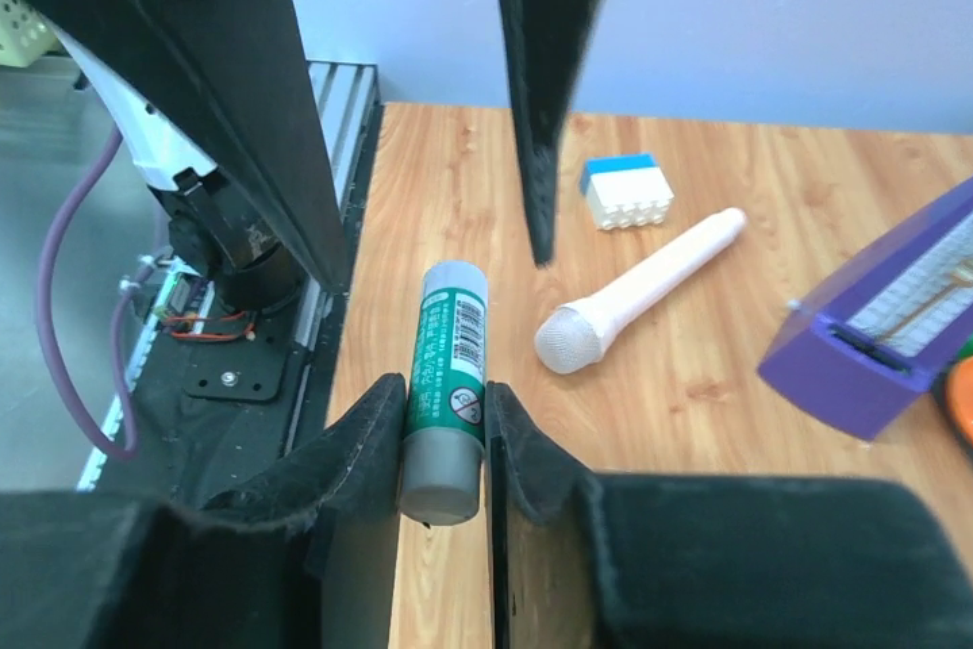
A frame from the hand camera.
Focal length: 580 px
### will need to grip the white-and-blue block located at (623,185), how wide is it
Options: 0.153 m | 0.073 m
0.073 m

### For my lab report, what is the width of the green glue stick located at (443,445)?
Options: 0.034 m | 0.017 m | 0.131 m | 0.067 m
0.017 m

### How far is the green glue stick located at (443,445) to the white-and-blue block located at (623,185)?
Options: 0.755 m | 0.442 m | 0.259 m
0.442 m

